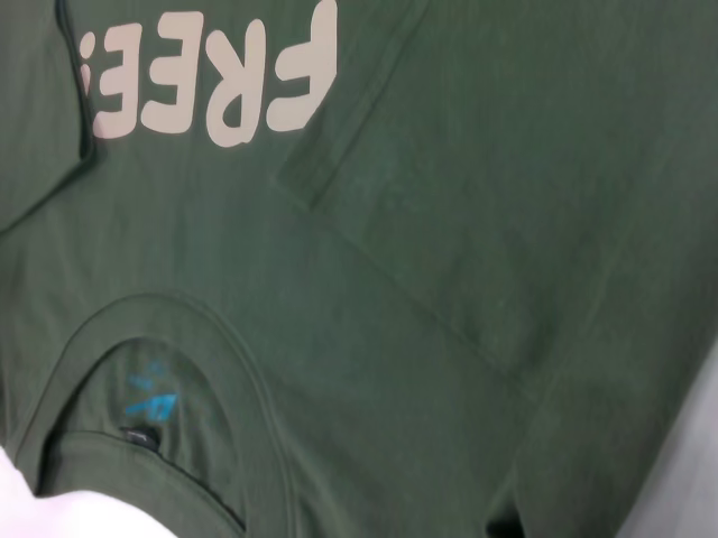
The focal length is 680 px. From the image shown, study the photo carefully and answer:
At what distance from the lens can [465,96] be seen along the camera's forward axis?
21.8cm

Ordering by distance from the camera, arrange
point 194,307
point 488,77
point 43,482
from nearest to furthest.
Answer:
point 488,77, point 194,307, point 43,482

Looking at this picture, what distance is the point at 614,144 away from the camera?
0.190 metres

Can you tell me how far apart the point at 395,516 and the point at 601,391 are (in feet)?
0.269

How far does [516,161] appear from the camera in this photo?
207mm

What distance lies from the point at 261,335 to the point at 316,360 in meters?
0.029

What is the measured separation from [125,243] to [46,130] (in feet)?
0.310

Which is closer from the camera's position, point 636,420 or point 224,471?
point 636,420

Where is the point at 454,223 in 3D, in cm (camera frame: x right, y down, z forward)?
(2.9, -1.5, 21.8)

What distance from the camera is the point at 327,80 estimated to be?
0.253 meters

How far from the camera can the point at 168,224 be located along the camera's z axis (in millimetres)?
302

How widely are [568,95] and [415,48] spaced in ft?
0.190

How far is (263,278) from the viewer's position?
0.876 feet

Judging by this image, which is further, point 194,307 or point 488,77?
point 194,307

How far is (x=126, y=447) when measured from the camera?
310 millimetres

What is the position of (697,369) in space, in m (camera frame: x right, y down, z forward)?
(0.085, 0.025, 0.176)

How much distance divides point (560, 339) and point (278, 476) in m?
0.122

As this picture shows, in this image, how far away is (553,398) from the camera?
0.197 metres

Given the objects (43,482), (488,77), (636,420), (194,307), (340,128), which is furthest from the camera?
(43,482)

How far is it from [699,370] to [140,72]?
267 millimetres

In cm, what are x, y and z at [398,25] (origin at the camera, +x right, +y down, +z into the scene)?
(1.1, -8.5, 23.5)

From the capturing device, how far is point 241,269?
0.899 ft

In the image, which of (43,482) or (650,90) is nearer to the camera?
(650,90)
